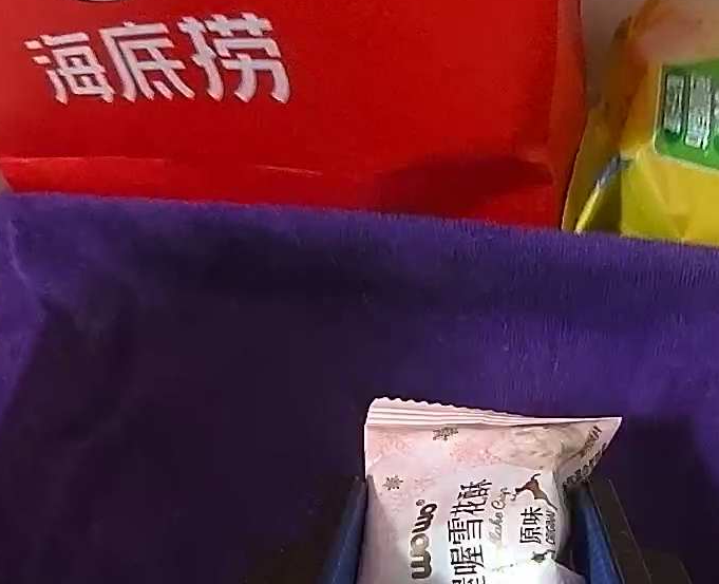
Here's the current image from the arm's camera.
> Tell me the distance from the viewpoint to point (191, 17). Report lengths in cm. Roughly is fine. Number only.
15
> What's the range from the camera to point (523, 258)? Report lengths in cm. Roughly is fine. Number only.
17
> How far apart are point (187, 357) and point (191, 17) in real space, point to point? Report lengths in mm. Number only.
109
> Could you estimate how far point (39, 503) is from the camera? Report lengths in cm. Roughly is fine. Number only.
19
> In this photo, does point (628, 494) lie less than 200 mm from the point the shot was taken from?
yep
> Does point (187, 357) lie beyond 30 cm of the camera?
nope
